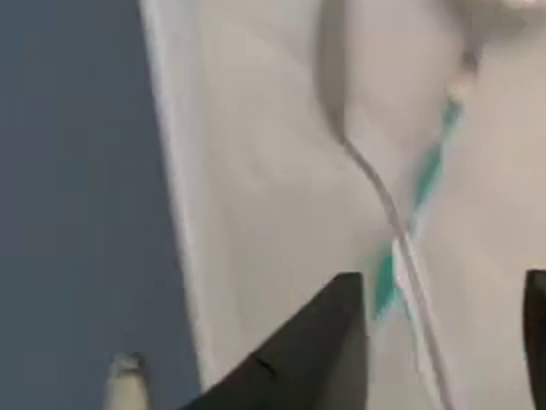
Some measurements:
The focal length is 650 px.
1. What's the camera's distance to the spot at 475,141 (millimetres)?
About 209 mm
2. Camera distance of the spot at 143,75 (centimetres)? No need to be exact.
About 22 cm
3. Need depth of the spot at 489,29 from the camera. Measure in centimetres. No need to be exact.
About 21 cm
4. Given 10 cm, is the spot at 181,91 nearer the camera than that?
No
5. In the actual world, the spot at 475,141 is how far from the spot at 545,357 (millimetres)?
About 132 mm
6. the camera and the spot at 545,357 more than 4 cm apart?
Yes
